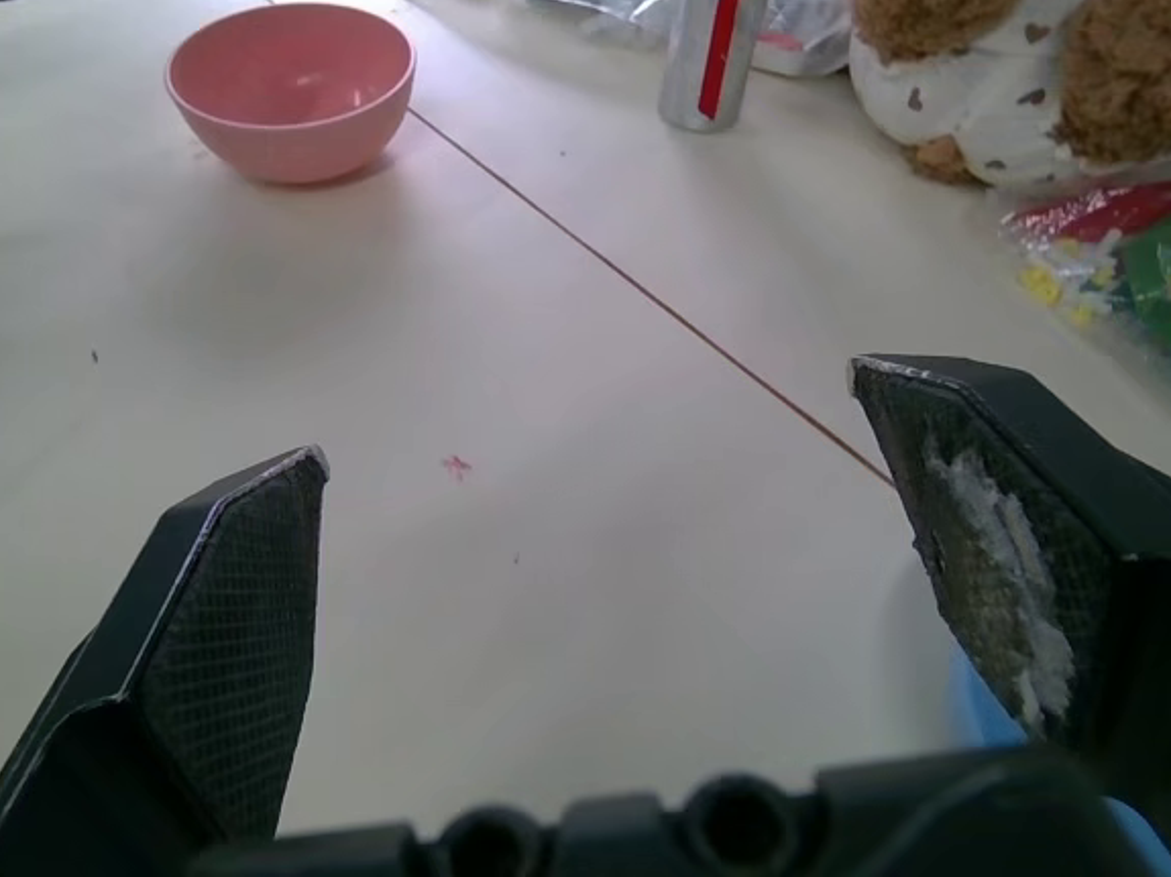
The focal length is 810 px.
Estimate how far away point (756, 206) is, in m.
0.418
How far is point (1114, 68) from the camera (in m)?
0.334
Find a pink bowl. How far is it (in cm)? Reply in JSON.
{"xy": [296, 92], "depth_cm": 46.6}
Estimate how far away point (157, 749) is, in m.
0.061
